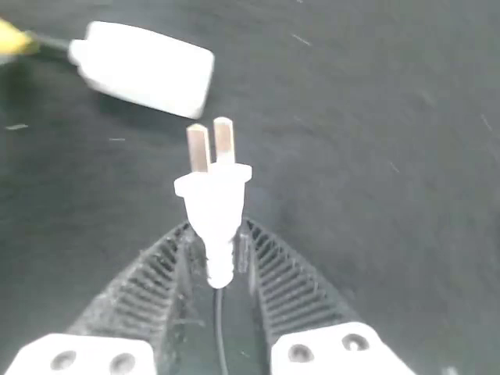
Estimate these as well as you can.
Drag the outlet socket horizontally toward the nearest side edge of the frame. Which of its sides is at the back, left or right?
right
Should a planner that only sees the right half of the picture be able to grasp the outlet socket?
no
